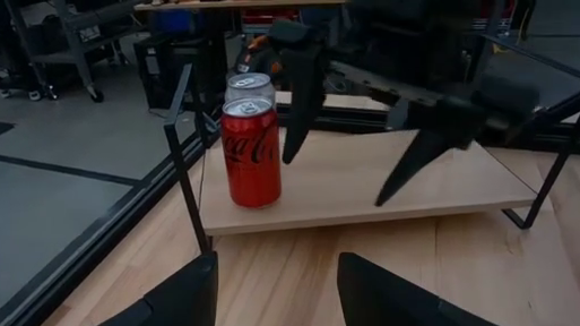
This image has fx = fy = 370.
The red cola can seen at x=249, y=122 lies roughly 29 centimeters from the fingertips.
